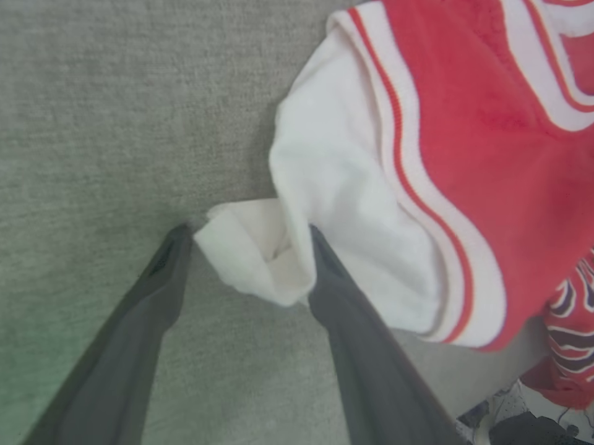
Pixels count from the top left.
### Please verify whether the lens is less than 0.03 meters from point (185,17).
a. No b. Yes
a.

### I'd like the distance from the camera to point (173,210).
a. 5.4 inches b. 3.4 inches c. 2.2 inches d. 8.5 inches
b.

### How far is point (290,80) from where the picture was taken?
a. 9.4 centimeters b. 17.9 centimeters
a.

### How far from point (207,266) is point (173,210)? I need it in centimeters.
2.2 centimeters

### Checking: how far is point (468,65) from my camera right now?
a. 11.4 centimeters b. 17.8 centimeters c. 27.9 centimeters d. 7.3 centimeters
a.

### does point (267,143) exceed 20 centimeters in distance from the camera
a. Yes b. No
b.

